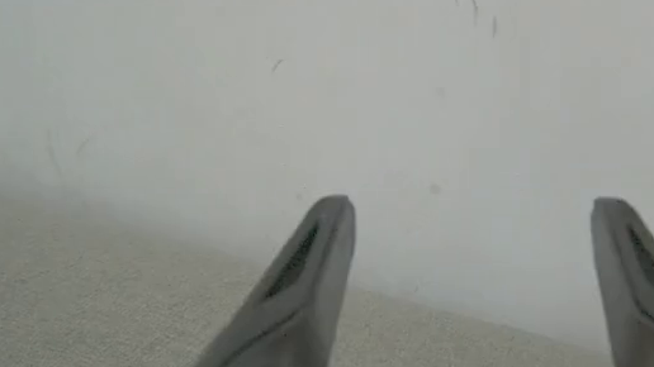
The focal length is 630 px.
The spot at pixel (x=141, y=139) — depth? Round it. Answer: I'd say 65 centimeters.
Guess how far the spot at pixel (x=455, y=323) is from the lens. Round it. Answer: Roughly 45 centimeters.
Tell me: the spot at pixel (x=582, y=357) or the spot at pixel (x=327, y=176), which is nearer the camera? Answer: The spot at pixel (x=582, y=357).
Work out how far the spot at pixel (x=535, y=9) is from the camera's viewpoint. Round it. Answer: It's roughly 44 centimeters from the lens.
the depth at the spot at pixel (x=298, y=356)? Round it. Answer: Roughly 9 centimeters from the viewpoint.
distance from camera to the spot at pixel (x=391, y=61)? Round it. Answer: It's about 51 centimeters away.
